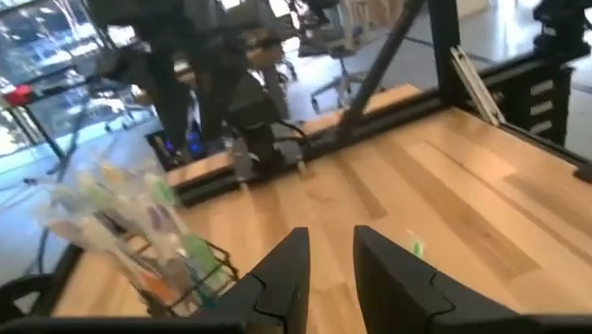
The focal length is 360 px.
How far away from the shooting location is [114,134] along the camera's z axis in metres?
4.359

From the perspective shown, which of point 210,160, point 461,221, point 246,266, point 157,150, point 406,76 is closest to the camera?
point 461,221

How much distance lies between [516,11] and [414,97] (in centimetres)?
368.5

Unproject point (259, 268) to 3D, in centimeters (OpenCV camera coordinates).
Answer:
(-0.8, 2.1, 7.6)

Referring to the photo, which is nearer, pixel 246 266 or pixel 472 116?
pixel 246 266

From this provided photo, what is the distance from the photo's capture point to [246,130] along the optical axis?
617 mm

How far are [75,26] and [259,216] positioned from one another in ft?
14.242

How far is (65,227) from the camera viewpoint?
332 mm

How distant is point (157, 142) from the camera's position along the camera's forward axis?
2.500 metres

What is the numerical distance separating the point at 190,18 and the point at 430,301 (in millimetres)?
301

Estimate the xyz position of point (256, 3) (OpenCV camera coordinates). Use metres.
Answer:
(-0.033, -0.139, 0.309)

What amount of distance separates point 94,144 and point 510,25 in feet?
14.937

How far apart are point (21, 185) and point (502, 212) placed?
4.709 metres

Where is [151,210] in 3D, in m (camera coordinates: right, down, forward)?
(-0.114, 0.034, 0.285)

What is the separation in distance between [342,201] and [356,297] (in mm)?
174

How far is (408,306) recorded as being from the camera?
0.212 feet

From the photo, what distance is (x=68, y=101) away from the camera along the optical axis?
411.5 cm

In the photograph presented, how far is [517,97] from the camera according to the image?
668 mm

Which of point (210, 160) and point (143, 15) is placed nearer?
point (143, 15)

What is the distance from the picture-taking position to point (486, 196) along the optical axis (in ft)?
1.447

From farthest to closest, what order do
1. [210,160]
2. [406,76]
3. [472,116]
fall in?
1. [406,76]
2. [210,160]
3. [472,116]

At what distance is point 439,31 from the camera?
1.968 ft

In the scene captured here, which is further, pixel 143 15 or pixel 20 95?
pixel 20 95
